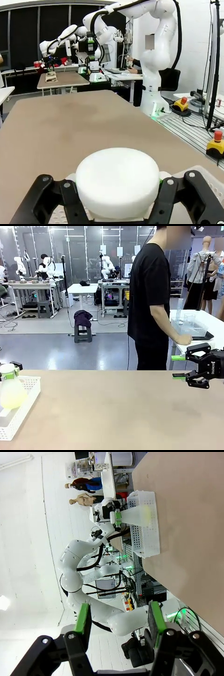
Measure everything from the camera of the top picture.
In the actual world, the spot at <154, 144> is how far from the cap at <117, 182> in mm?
399 millimeters
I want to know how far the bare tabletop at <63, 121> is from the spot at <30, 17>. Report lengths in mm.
4318 millimeters
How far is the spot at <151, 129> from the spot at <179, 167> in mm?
208 millimeters
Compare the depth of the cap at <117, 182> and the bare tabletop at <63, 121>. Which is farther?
the bare tabletop
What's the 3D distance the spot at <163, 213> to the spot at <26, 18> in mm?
4815 millimeters
